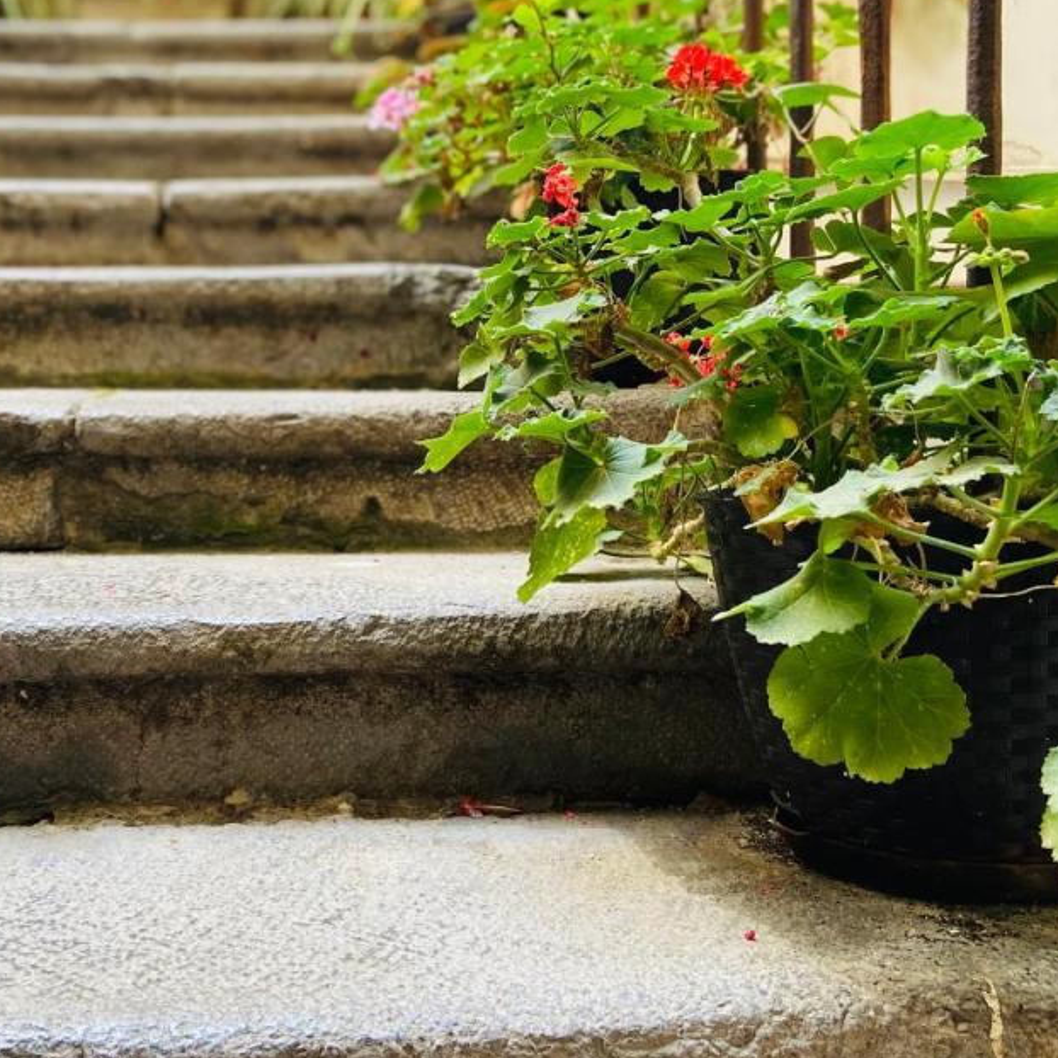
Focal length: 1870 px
the green geranium leaf at (868,706) distance from viewpoint (cm) ... 102
distance camera to the black plastic pot at (985,764) (cm) ... 105
depth reading for pixel (67,538) (cm) ... 148
more remote of pixel (366,424) and pixel (213,691) ... pixel (366,424)
the green geranium leaf at (868,706) → the black plastic pot at (985,764) length (cm) ... 9
